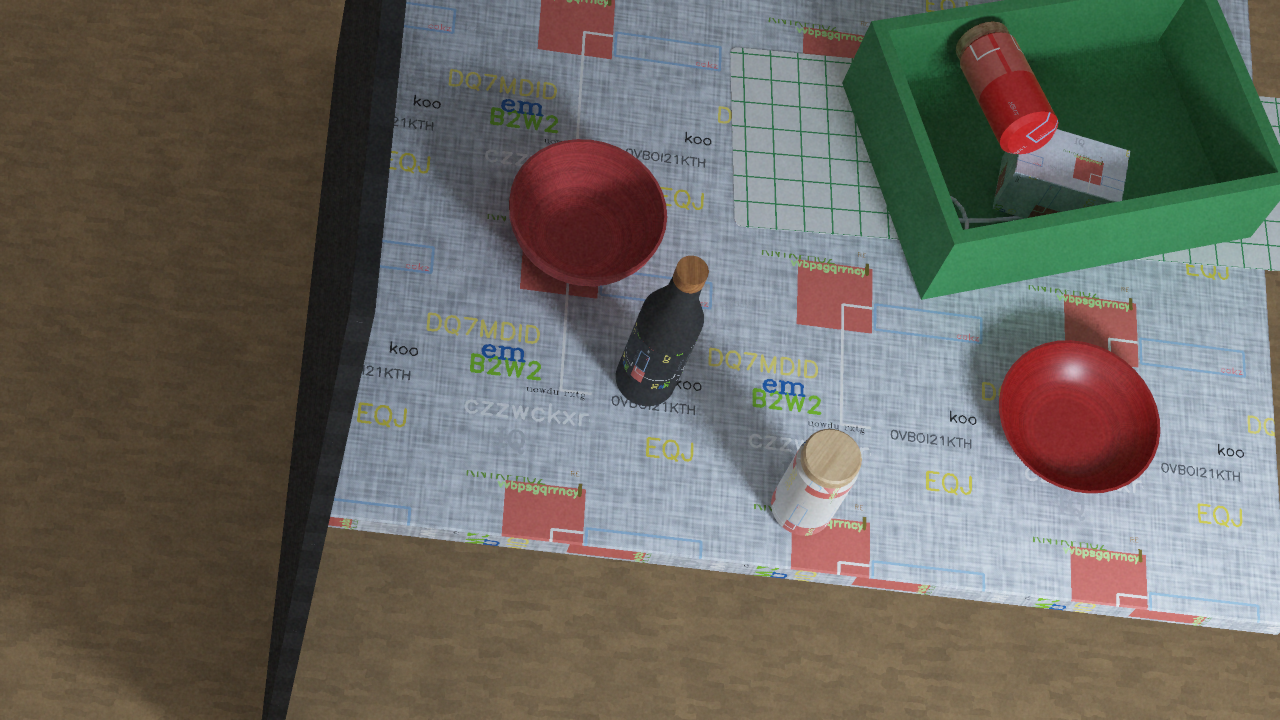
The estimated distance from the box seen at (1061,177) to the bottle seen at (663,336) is 0.49 m.
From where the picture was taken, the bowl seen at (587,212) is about 2.77 m away.
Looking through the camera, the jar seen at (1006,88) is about 2.77 m away.
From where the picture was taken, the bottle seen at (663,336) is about 2.57 m away.
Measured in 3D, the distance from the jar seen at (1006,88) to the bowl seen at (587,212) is 0.44 m.
